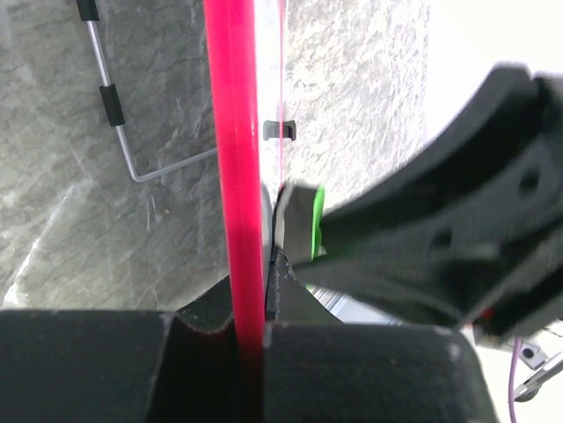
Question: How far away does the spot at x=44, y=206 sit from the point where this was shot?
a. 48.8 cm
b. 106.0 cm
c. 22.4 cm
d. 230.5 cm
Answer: c. 22.4 cm

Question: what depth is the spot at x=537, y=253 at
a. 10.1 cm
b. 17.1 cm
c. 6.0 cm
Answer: a. 10.1 cm

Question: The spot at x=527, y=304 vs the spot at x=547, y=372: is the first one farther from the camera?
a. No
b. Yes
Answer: a. No

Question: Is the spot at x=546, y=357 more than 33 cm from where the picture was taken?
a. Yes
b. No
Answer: a. Yes

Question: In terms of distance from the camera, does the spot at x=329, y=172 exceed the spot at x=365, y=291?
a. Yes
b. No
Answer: a. Yes

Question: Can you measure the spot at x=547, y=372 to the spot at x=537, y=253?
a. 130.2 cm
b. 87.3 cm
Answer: b. 87.3 cm

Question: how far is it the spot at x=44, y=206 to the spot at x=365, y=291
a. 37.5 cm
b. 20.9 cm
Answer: b. 20.9 cm

